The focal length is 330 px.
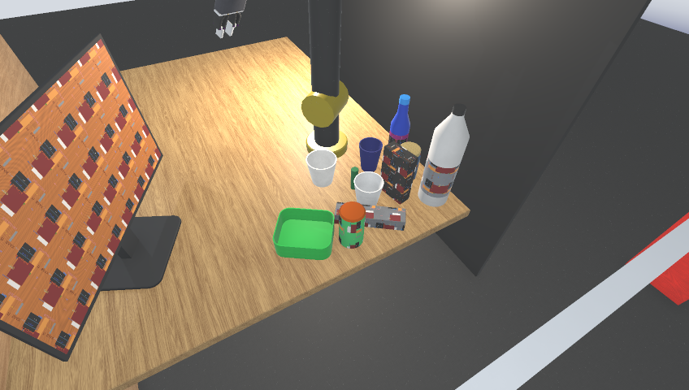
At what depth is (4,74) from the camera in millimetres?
1151

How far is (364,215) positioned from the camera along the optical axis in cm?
79.8

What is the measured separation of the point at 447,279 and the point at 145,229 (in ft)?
3.982

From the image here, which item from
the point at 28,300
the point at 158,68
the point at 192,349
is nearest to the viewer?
the point at 28,300

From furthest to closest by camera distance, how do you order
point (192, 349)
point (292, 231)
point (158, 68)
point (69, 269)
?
point (158, 68) → point (292, 231) → point (192, 349) → point (69, 269)

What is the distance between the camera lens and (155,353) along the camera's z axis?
693 millimetres

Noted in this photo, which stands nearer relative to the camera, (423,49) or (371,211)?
(371,211)

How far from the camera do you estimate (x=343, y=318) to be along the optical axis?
4.515ft

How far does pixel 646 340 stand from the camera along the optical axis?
1.334m

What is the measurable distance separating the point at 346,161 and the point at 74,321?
79.2cm

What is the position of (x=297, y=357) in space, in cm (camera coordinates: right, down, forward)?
(-18.0, 62.7, 127.2)

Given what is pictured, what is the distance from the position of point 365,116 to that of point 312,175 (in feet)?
1.387

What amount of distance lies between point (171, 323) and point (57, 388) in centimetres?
21.8

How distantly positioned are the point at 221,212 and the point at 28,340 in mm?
484

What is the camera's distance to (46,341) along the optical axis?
1.857ft

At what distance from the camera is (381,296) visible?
4.737 ft

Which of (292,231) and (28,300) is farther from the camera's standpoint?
(292,231)

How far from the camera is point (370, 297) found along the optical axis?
144.1 cm

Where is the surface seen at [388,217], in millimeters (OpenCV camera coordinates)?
(120, 61, 898)

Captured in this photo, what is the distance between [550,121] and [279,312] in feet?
3.935

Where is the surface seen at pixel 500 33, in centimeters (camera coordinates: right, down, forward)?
(46.4, -47.8, 97.9)

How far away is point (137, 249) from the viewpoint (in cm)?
85.4

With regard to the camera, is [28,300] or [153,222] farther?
[153,222]
